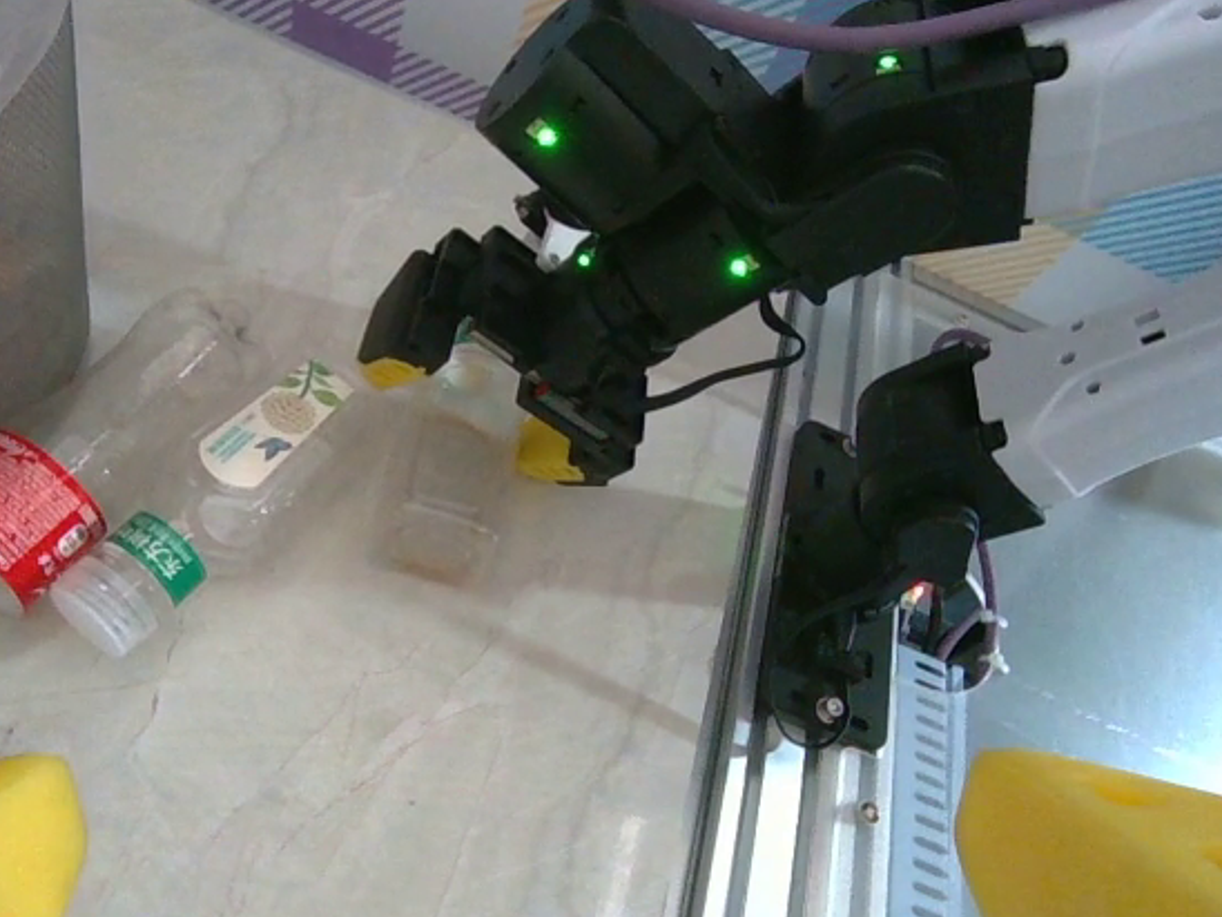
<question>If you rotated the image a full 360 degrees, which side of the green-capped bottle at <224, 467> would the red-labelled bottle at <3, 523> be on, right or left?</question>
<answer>left</answer>
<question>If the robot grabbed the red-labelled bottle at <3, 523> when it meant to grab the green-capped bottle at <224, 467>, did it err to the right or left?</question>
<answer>left</answer>
